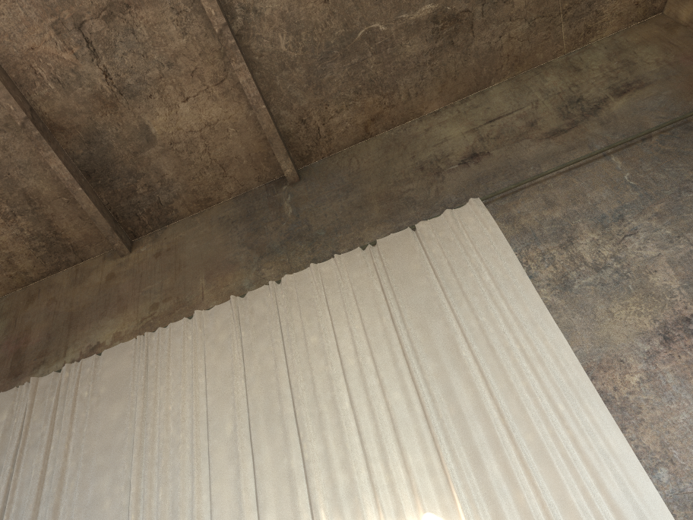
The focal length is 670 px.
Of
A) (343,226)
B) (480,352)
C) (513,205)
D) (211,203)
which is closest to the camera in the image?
(480,352)

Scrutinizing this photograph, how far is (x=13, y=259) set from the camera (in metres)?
11.7

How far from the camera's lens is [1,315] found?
11624 millimetres

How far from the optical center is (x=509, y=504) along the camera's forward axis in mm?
5794

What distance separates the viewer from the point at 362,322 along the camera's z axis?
816cm

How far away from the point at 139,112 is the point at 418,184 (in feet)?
14.5

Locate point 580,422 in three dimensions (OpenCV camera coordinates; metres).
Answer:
(2.21, 1.52, 6.16)

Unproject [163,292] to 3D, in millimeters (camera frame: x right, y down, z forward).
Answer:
(-2855, 504, 10433)

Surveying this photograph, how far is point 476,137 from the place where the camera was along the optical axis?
10.6 metres

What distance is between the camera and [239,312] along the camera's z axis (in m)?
9.12

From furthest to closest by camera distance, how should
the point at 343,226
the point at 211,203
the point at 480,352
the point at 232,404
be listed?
the point at 211,203 > the point at 343,226 > the point at 232,404 > the point at 480,352

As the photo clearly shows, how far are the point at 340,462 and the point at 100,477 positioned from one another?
3.10m

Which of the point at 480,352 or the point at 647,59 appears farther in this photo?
the point at 647,59

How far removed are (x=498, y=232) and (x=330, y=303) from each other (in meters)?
2.29

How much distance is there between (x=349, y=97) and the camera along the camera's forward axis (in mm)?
11174

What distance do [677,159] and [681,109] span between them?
106 centimetres

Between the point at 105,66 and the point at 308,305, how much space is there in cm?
475

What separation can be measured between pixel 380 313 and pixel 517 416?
231cm

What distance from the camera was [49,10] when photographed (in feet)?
31.7

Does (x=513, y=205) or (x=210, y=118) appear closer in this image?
(x=513, y=205)

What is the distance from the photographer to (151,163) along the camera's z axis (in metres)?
11.2

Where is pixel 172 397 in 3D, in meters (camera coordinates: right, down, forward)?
(-2.24, 1.75, 8.38)

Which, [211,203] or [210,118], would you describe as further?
[211,203]
